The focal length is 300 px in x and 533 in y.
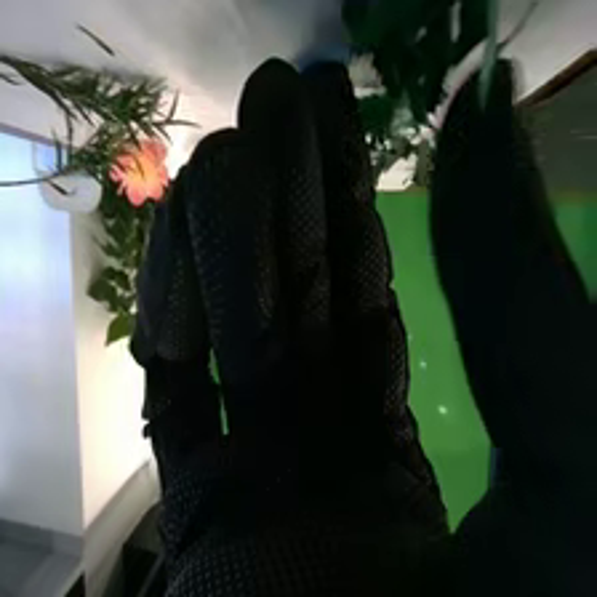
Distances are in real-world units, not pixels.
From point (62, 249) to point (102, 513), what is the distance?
1425 millimetres

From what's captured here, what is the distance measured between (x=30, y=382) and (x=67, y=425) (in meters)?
0.365

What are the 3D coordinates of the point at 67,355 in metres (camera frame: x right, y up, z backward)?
(-1.949, -0.281, -2.492)

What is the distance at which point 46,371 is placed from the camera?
8.240ft

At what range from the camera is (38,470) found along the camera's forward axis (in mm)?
2601

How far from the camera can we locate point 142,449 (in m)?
3.246

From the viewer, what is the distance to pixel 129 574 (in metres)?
3.040

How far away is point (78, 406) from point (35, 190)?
3.393ft

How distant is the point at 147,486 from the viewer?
3346 millimetres

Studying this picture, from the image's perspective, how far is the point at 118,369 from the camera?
2.886m

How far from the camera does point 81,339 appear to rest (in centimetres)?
252.5

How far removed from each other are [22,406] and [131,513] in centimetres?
112.5

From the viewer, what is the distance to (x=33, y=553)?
2.681 meters

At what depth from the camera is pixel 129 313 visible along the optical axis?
109.45 inches

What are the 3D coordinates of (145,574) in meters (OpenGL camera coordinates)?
(-1.545, -1.553, -2.959)

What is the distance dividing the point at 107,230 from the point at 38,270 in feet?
1.730

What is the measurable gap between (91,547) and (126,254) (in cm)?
154.1

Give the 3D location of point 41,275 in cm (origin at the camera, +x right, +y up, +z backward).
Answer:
(-212.1, 9.3, -243.4)
